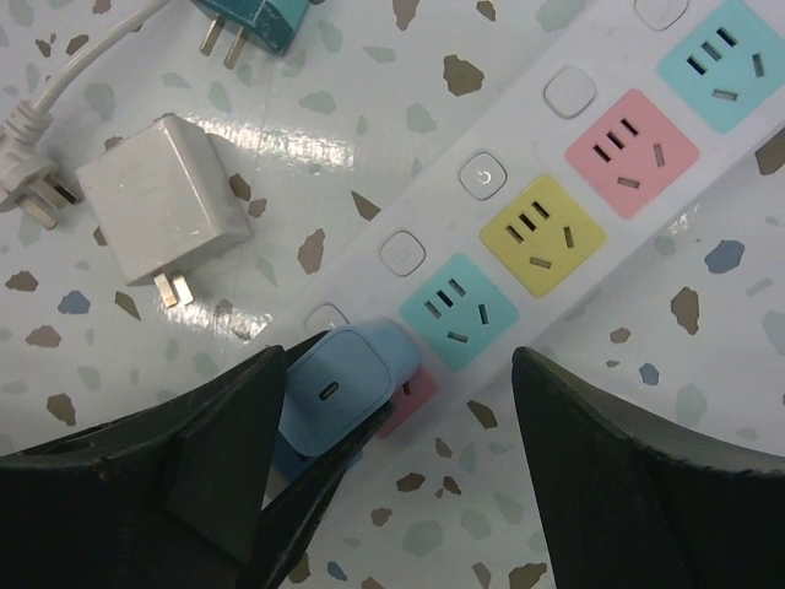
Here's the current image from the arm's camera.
After a quarter turn clockwise of the image, which of the white power strip or the blue charger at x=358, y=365 lies closer to the right edge? Answer in JSON.

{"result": "the white power strip"}

If you rotated this photo by 180 degrees, would the blue charger be the higher of the two, compared with the white power strip? Answer in JSON.

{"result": "yes"}

If the white power strip is dragged toward the plug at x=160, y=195, which side of the white power strip trails, right or left? Answer in JSON.

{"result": "right"}

Is the white power strip's pixel column index in the image lower than the blue charger's? Answer in JSON.

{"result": "no"}

If you cut the picture in two and binned the half without the plug, which half, left or right, did you bin? Answer in JSON.

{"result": "right"}

